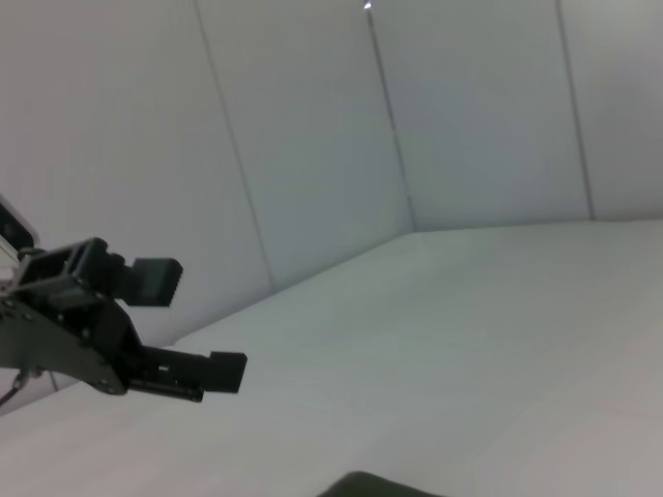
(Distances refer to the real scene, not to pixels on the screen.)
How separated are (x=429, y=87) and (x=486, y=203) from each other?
243 mm

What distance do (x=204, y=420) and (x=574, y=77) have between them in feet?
2.462

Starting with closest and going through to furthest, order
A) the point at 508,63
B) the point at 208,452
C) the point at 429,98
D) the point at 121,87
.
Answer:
the point at 208,452 < the point at 121,87 < the point at 508,63 < the point at 429,98

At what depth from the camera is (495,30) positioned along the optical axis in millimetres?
1050

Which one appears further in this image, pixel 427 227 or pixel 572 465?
pixel 427 227

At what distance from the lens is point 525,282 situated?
80.9 cm

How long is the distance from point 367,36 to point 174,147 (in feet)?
1.598

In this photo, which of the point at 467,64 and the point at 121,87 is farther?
the point at 467,64

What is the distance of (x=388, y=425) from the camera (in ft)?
1.704

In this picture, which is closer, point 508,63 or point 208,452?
point 208,452

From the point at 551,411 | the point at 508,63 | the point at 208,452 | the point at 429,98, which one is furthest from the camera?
the point at 429,98

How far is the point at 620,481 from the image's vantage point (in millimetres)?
381

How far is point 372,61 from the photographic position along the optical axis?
1245mm

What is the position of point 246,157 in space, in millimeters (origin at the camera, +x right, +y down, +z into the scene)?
(-154, -157, 1054)

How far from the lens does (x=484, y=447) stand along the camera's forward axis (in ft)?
1.486

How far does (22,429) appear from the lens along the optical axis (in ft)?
2.389

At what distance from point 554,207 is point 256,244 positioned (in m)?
0.510

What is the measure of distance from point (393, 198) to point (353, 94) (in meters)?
0.223

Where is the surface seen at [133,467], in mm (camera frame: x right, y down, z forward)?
(-181, 192, 561)

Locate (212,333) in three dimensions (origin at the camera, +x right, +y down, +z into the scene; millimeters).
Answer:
(-184, 122, 926)

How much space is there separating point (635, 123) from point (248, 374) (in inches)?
26.34

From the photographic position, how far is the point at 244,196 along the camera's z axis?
3.455 ft

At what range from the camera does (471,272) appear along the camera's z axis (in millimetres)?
912
